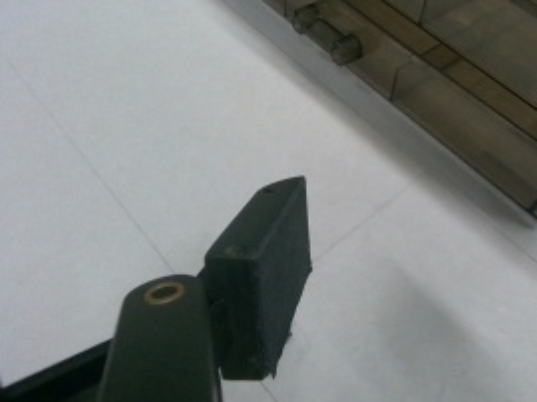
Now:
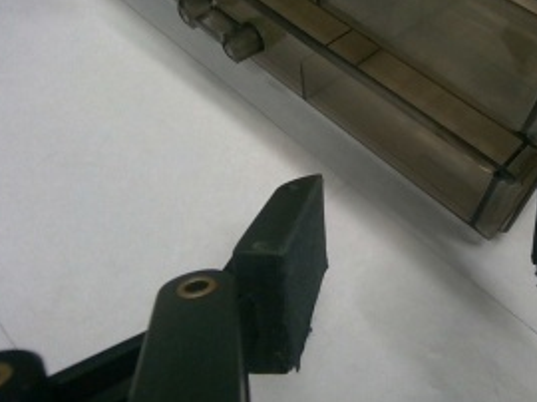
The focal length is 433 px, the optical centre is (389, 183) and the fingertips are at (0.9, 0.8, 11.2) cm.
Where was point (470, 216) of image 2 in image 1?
[529, 203]
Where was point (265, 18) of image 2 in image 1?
[367, 31]
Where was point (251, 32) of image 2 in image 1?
[354, 42]
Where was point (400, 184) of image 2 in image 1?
[467, 174]
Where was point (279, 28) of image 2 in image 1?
[378, 40]
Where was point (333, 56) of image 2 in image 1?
[427, 66]
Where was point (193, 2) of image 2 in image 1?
[306, 14]
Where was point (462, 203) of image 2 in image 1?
[520, 193]
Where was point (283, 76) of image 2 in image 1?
[373, 80]
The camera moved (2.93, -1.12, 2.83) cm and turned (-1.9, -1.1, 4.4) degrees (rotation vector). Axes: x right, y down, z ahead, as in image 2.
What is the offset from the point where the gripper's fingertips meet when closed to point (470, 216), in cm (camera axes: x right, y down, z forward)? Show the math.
Match in image 1: (529, 203)
Lens distortion: small
Corrected for the turn = (529, 203) rotated by (1.9, 1.1, -4.4) degrees = (539, 178)
Shift in x = 539 - 470 = 69 px
Pixels from centre = 539 - 389 = 150 px
Depth = (focal length * move right - pixels from centre * move ahead) / shift = (433 * 2.93 - 150 * 2.83) / 69 = (1268.69 - 424.5) / 69 = 844.19 / 69 = 12.2 cm
Right of the camera = (x - centre x) * depth / focal length = (470 - 389) * 12.2 / 433 = 2.3 cm
Down from the camera = (y - centre y) * depth / focal length = (216 - 183) * 12.2 / 433 = 0.9 cm
From the fingertips = (right, down, depth) - fingertips = (2.3, 0.9, 12.2) - (0.9, 0.8, 11.2) = (1.4, 0.1, 1.0) cm
Would the fingertips close on that exact spot? maybe
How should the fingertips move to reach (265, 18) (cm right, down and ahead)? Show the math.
Match in image 1: (367, 31)
Lens distortion: small
Corrected for the turn = (367, 31) rotated by (1.9, 1.1, -4.4) degrees = (363, 17)
Shift in x = 363 - 265 = 98 px
Pixels from centre = 363 - 389 = -26 px
Depth = (focal length * move right - pixels from centre * move ahead) / shift = (433 * 2.93 - (-26) * 2.83) / 98 = (1268.69 - (-73.58)) / 98 = 1342.27 / 98 = 13.7 cm
Right of the camera = (x - centre x) * depth / focal length = (265 - 389) * 13.7 / 433 = -3.9 cm
Down from the camera = (y - centre y) * depth / focal length = (18 - 183) * 13.7 / 433 = -5.2 cm
From the fingertips = (right, down, depth) - fingertips = (-3.9, -5.2, 13.7) - (0.9, 0.8, 11.2) = (-4.8, -6.0, 2.5) cm
Would the fingertips close on that exact spot? no
